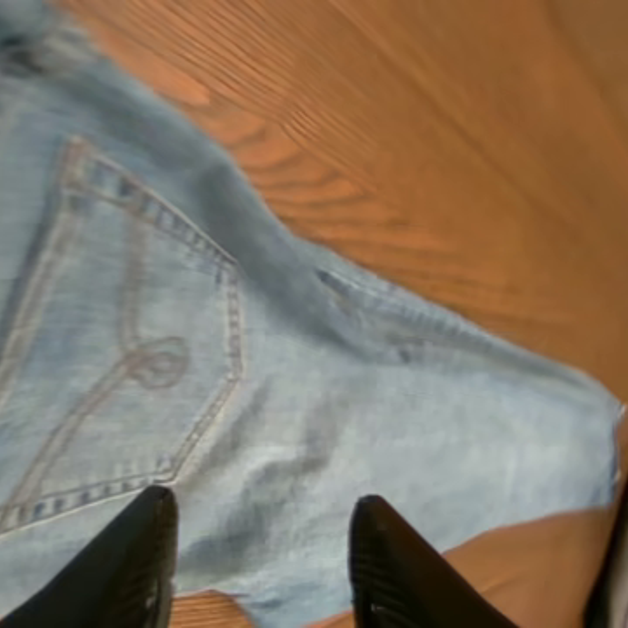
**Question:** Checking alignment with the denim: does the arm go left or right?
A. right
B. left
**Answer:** B

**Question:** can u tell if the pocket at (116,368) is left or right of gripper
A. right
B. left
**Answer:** B

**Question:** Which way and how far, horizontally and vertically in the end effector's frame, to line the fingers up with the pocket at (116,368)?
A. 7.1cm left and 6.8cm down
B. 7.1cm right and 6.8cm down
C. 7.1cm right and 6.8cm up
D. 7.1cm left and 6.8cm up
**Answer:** A

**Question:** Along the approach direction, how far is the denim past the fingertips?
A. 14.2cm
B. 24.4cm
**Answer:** A

